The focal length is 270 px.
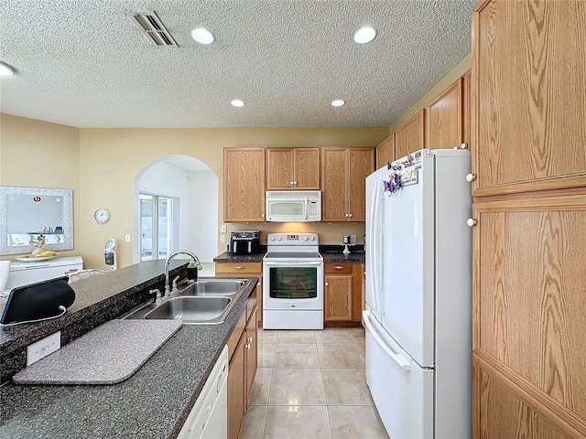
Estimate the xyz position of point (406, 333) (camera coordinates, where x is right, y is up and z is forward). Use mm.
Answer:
(620, -620, 1475)

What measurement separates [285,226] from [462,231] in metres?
2.89

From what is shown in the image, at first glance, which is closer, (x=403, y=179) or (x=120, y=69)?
(x=403, y=179)

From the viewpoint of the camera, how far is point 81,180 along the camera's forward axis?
4.11 meters

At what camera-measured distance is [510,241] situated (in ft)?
3.42

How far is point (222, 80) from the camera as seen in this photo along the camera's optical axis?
265 cm

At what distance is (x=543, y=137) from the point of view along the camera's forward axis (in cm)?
89

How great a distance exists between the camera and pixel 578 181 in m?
0.79

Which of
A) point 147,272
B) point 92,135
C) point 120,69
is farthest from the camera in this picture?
point 92,135

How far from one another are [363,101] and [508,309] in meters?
2.69

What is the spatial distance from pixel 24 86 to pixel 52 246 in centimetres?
217

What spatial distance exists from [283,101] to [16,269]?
3879mm

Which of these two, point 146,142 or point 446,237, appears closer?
point 446,237

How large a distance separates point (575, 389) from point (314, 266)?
2665 millimetres

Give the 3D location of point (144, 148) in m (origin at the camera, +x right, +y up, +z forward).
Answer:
(-2.25, 1.07, 4.10)

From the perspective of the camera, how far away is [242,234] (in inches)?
152

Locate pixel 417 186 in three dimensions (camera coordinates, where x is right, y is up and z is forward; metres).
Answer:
(0.64, 0.17, 1.40)

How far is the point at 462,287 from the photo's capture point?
1354 millimetres

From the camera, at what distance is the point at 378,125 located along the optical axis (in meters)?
4.00

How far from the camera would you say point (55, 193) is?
3.91 m

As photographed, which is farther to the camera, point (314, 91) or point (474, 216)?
point (314, 91)

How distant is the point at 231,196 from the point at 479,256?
3.12 metres

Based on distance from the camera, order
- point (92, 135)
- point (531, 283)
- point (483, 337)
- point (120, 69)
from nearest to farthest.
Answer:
1. point (531, 283)
2. point (483, 337)
3. point (120, 69)
4. point (92, 135)
